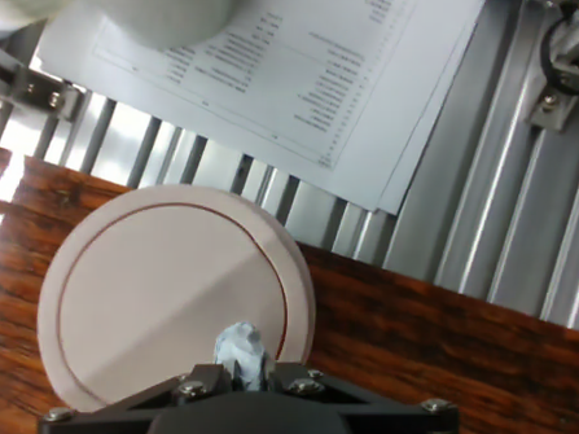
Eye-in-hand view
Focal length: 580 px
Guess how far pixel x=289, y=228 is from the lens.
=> 44.3 centimetres.
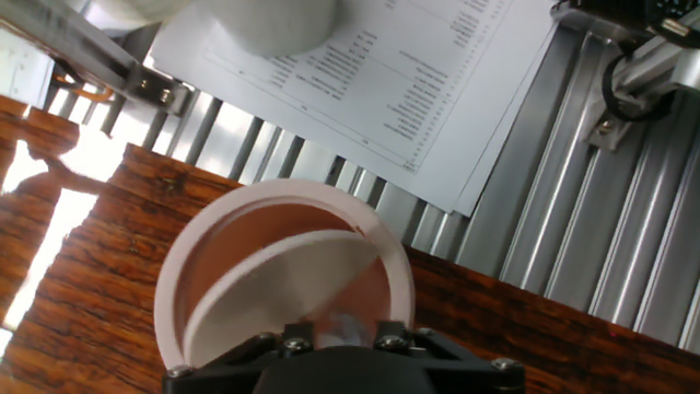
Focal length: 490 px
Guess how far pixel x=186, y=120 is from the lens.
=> 42.6 centimetres.
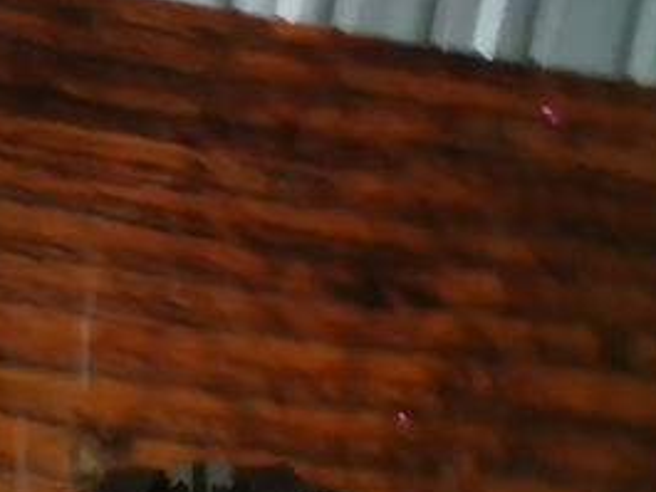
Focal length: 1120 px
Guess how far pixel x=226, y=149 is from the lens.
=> 43.0 centimetres.
